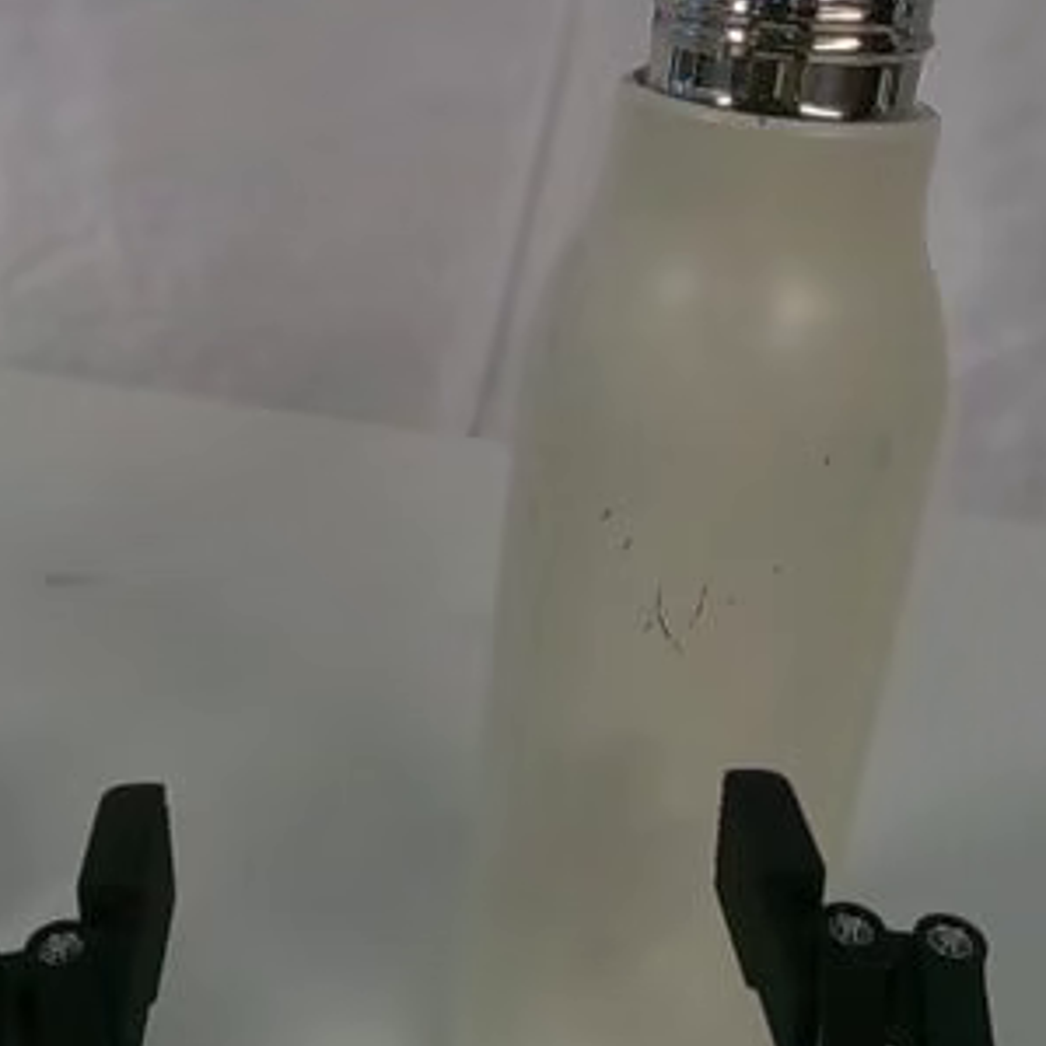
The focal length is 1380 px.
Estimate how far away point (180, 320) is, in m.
0.664
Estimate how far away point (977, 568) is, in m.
0.506
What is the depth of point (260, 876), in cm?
33.0
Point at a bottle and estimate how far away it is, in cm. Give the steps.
Pixel: (736, 390)
Edge pixels: (514, 506), (909, 555)
Apparent size = sqrt((909 - 514)^2 + (555 - 506)^2) = 398 px
Real size: about 6.4 cm
Depth = focal length * real size / apparent size = 1380 * 6.4 / 398 = 22.2 cm
